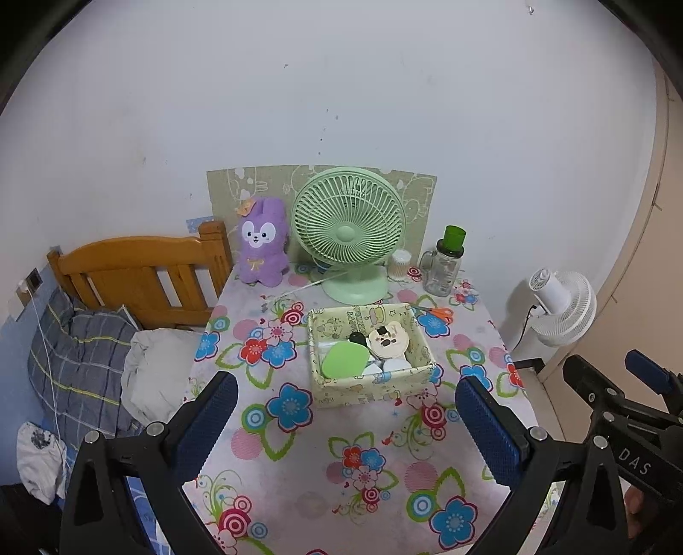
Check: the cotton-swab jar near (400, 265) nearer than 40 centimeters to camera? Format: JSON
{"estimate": false}

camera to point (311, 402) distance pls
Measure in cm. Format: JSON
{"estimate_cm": 43.8}

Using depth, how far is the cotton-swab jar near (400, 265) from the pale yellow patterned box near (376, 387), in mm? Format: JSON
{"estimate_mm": 384}

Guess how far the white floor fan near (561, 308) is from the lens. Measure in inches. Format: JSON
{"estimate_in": 26.1}

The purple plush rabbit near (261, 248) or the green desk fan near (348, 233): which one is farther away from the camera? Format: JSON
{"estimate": "purple plush rabbit"}

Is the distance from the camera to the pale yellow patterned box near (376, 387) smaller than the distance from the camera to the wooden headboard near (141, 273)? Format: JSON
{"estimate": true}

